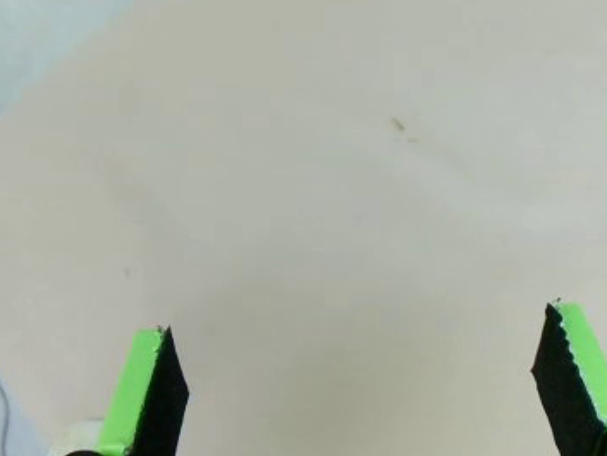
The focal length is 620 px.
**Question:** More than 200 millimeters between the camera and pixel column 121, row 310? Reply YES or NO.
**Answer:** YES

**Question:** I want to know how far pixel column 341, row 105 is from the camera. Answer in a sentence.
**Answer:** The estimated depth of pixel column 341, row 105 from the camera is 375 millimeters.

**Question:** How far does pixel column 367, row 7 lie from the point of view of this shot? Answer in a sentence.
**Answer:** In this image, the depth of pixel column 367, row 7 is roughly 372 millimeters.

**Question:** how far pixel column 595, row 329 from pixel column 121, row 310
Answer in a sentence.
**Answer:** The Euclidean distance from pixel column 595, row 329 to pixel column 121, row 310 measures 303 millimeters.

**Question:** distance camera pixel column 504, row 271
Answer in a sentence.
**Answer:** The camera depth at pixel column 504, row 271 is 361 millimeters.

